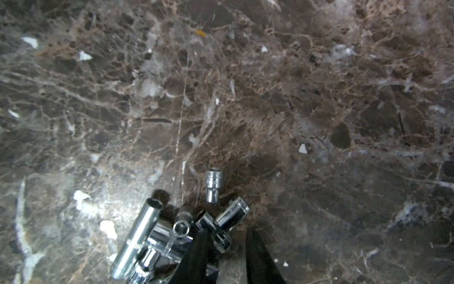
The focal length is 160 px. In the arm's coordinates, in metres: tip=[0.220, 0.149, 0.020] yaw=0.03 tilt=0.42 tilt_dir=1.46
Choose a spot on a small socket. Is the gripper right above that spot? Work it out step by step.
Small socket: pixel (222, 239)
Going straight down, the gripper lands at: (225, 230)
Error right in the image ≈ -0.002 m
Error up in the image ≈ -0.006 m
Image right, in the arm's axes = (cos(yaw), sin(yaw)) = (cos(0.03), sin(0.03)) = (1.000, 0.030)
Image up, in the arm's axes = (-sin(yaw), cos(yaw)) = (-0.030, 1.000)
Move = error right * image right + error up * image up = -0.002 * (1.000, 0.030) + (-0.006) * (-0.030, 1.000) = (-0.002, -0.006) m
Target = tip + move = (0.220, 0.149) + (-0.002, -0.006) = (0.218, 0.143) m
Length of the move = sqrt((-0.002)^2 + (-0.006)^2) = 0.006 m
Lined up (within 0.02 m)? 0.006 < 0.02, so yes
